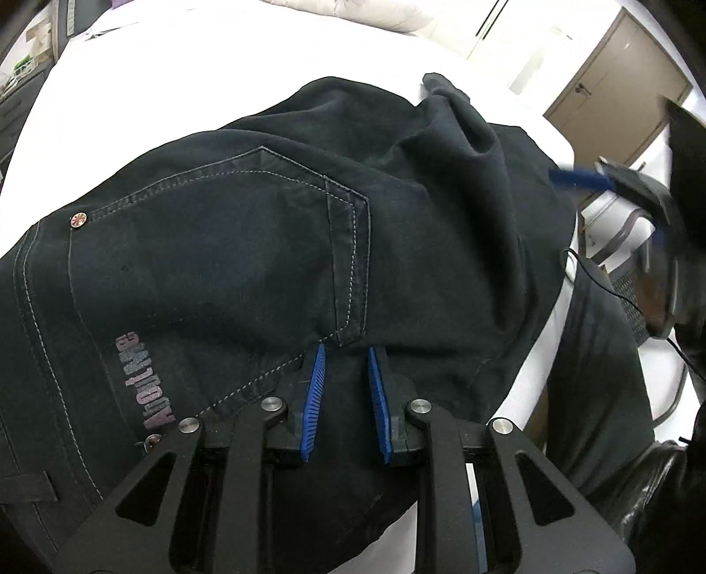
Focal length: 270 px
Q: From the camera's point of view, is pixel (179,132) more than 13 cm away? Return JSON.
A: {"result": true}
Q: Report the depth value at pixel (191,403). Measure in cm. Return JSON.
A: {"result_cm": 9.6}
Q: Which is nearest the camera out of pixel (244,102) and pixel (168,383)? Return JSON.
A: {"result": "pixel (168,383)"}
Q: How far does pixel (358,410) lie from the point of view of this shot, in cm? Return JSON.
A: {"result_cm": 11.4}
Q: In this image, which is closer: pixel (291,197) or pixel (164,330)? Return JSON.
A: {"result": "pixel (164,330)"}
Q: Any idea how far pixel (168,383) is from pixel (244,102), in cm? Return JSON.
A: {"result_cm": 24.1}
